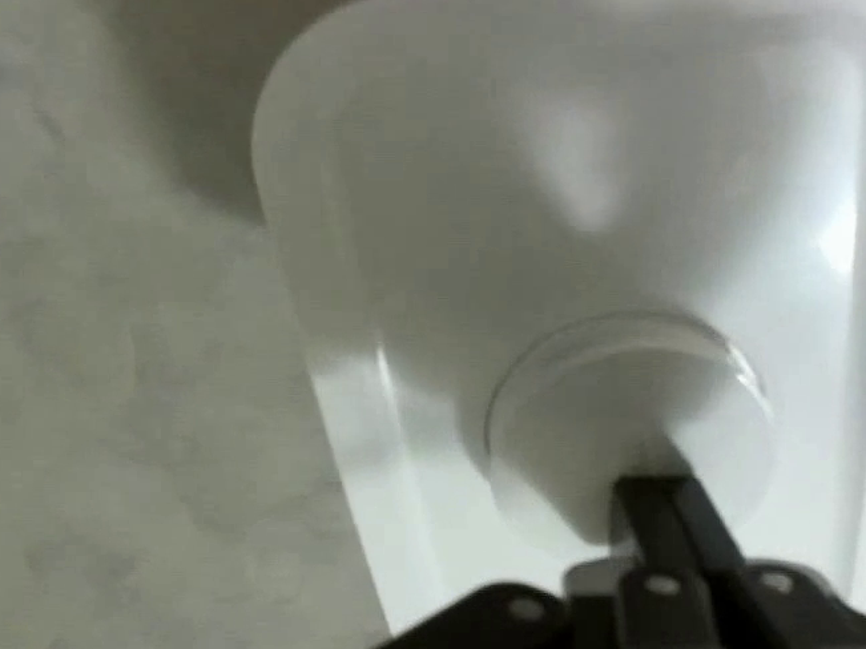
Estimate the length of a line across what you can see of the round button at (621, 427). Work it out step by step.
True size ≈ 4.8 cm
Opposite edges: (489, 452), (766, 401)
Size in pixels = √((766 − 489)² + (452 − 401)²) = 282 px
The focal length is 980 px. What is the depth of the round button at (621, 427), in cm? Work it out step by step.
Depth = focal length × true size ÷ size in pixels = 980 × 4.8 ÷ 282 = 16.7 cm
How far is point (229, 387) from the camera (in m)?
0.369
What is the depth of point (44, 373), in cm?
36.5
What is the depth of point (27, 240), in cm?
33.2
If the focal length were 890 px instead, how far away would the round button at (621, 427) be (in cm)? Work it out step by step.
Depth = focal length × true size ÷ size in pixels = 890 × 4.8 ÷ 282 = 15.1 cm
